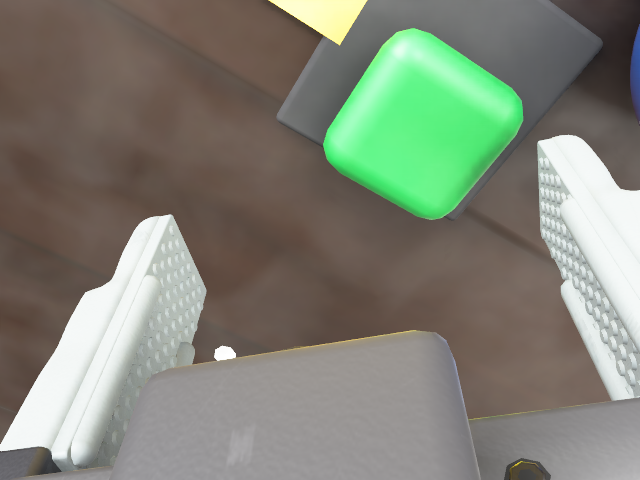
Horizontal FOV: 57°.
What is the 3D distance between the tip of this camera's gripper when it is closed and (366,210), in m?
0.041

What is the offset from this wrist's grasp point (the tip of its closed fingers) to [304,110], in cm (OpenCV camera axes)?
(-1.5, -3.5, 2.0)

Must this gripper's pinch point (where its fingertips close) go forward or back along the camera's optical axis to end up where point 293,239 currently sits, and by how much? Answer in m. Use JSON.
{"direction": "forward", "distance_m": 0.046}

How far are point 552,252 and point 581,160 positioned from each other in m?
0.026

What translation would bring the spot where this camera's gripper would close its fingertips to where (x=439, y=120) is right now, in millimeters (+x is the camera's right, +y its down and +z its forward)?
(22, -27, -4)

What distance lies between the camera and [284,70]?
173mm

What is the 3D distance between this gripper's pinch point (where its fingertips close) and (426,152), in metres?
0.027

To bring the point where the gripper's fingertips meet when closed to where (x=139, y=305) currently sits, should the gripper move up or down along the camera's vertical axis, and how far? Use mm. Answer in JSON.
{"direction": "down", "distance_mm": 19}

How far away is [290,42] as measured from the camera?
169 mm

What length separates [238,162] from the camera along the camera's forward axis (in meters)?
0.189

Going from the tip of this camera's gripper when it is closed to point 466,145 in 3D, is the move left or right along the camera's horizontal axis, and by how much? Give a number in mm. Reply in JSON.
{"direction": "right", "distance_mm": 30}

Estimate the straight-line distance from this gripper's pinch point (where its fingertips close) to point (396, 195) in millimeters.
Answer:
17

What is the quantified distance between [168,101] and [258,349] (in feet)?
0.339

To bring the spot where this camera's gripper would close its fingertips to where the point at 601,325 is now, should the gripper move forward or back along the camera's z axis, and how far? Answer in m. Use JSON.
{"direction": "back", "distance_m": 0.041}

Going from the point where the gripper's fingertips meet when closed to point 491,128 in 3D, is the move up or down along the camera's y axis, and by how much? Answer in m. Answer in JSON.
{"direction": "up", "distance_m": 0.025}

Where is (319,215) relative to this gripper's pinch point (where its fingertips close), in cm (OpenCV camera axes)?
(-1.0, -0.4, 4.1)

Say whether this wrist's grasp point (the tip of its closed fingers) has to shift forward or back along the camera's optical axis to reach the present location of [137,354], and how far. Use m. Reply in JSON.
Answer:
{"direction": "back", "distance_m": 0.034}

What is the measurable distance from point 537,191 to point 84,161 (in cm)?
14.9

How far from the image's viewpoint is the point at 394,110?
152mm

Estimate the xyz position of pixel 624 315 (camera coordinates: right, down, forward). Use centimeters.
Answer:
(4.9, 1.2, 9.4)
